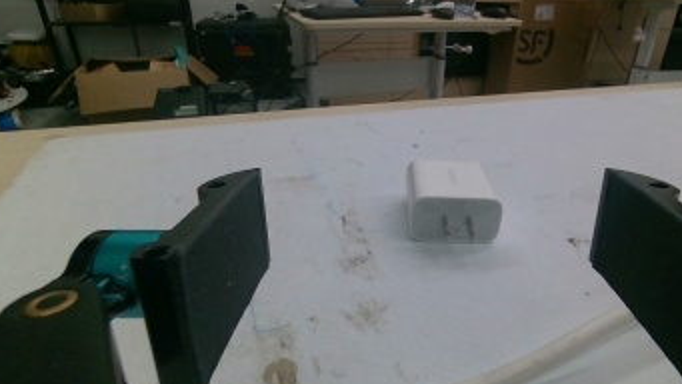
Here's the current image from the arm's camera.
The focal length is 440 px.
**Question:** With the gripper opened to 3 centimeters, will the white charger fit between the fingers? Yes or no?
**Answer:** No

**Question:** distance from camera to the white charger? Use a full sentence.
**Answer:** The estimated depth of the white charger from the camera is 21.9 centimeters.

